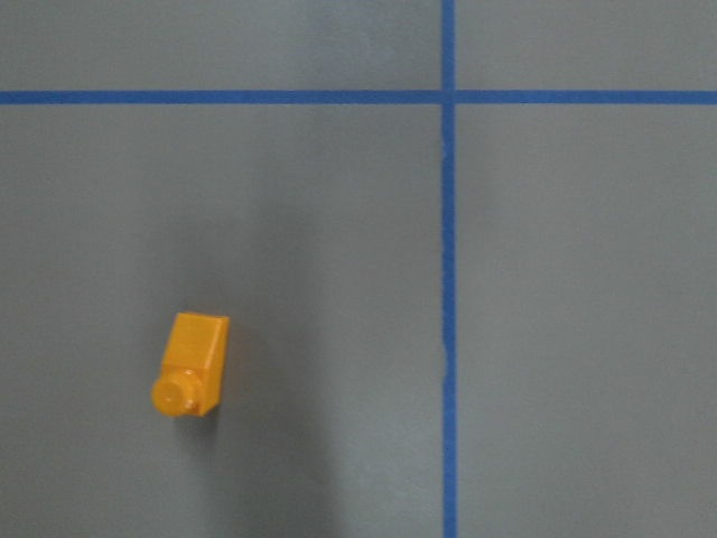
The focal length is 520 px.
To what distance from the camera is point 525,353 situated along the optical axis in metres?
0.372

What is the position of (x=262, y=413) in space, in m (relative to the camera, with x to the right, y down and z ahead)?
(-0.070, 0.105, 0.374)

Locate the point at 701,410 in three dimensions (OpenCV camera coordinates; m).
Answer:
(0.245, 0.103, 0.370)

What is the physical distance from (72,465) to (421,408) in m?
0.257

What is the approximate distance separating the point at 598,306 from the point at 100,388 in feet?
1.199

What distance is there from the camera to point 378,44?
0.379 m

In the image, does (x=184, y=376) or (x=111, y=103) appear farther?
(x=111, y=103)

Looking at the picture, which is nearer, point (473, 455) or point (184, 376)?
point (184, 376)

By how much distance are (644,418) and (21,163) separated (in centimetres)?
49.0

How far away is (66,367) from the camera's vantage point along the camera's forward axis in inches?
14.85

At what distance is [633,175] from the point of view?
0.374m

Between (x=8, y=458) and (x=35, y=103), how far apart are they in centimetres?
26.2

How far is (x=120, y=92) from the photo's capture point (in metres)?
0.381

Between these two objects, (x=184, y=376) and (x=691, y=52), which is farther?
(x=691, y=52)

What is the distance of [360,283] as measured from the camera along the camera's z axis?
1.232ft

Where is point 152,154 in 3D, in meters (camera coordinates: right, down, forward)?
(-0.152, -0.083, 0.380)

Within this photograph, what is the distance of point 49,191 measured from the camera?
380mm

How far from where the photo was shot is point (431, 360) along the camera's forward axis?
37.3 cm

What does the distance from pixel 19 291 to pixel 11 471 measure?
131 mm

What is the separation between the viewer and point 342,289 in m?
0.376

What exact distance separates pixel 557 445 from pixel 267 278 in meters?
0.240
